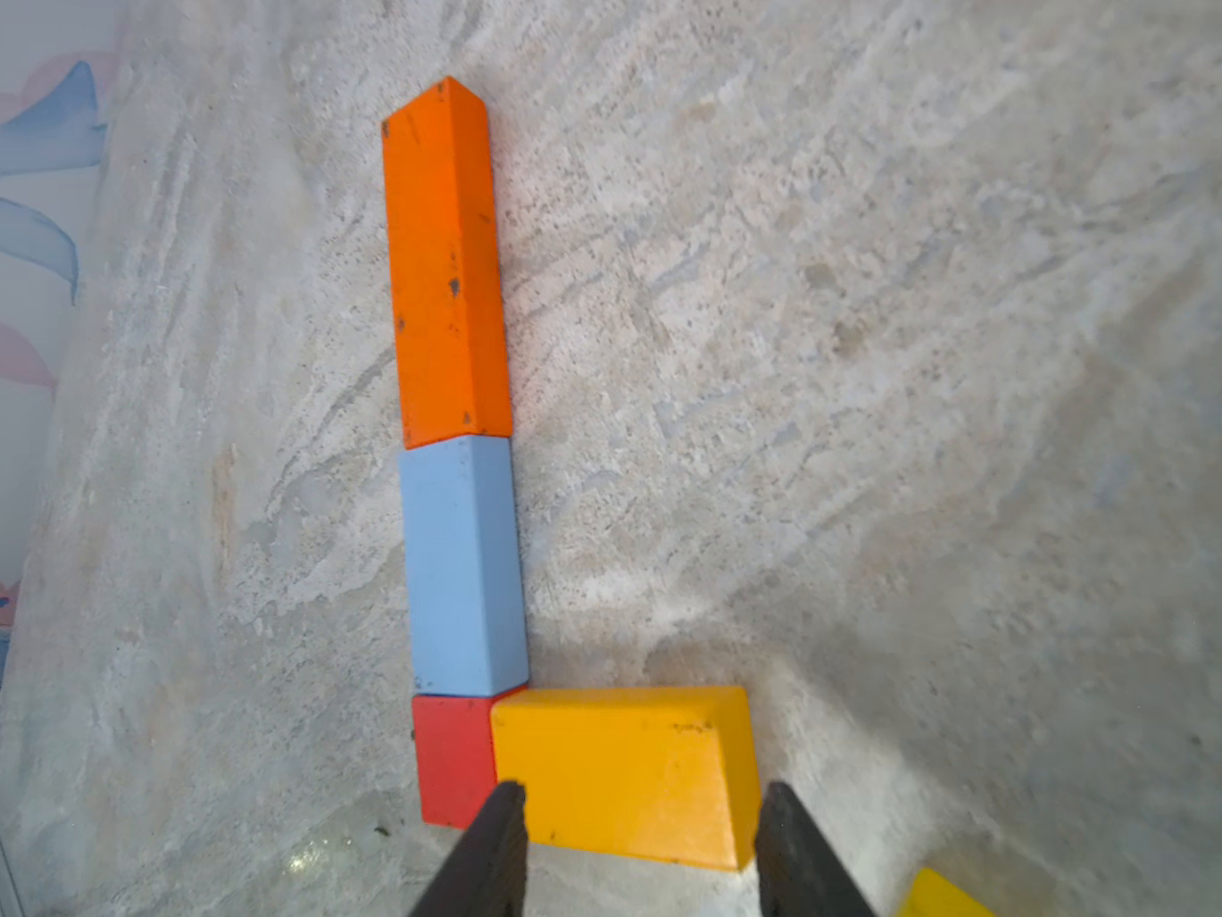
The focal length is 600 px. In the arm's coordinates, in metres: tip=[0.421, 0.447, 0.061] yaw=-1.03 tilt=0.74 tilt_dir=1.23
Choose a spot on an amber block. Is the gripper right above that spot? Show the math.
Amber block: pixel (625, 775)
Where the gripper would land: (709, 769)
Error right in the image: about -0.019 m
Error up in the image: about -0.005 m
Image right, in the arm's axes = (cos(yaw), sin(yaw)) = (cos(-1.03), sin(-1.03)) = (0.515, -0.857)
Image up, in the arm's axes = (-sin(yaw), cos(yaw)) = (0.857, 0.515)
Move = error right * image right + error up * image up = -0.019 * (0.515, -0.857) + (-0.005) * (0.857, 0.515) = (-0.014, 0.014) m
Target = tip + move = (0.421, 0.447) + (-0.014, 0.014) = (0.407, 0.461) m
Length of the move = sqrt((-0.014)^2 + 0.014^2) = 0.01980 m
Lined up (within 0.02 m)? 0.01980 < 0.02, so yes
